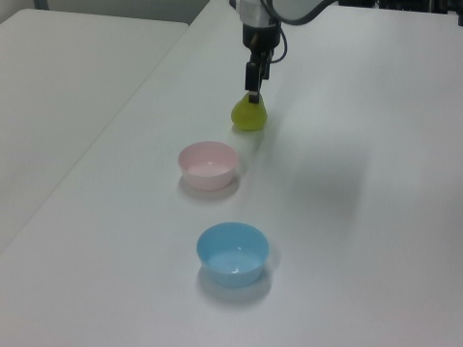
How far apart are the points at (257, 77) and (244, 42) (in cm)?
7.8
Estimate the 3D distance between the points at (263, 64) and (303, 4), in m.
0.24
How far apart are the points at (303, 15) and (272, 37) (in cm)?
16.6
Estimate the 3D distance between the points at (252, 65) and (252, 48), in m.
0.04
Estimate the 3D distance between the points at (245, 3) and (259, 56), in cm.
11.2
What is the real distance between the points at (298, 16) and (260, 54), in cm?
18.8
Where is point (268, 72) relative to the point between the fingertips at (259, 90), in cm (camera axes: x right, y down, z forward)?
2.1, -4.1, 1.6
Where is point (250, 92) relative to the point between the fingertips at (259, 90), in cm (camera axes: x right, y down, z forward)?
-2.6, 1.1, -5.8
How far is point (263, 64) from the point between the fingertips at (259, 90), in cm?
8.5
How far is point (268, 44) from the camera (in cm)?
113.8
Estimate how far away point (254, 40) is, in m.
1.14
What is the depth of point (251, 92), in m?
1.19
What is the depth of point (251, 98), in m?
1.20
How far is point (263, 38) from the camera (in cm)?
112.7
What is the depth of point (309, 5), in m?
0.95
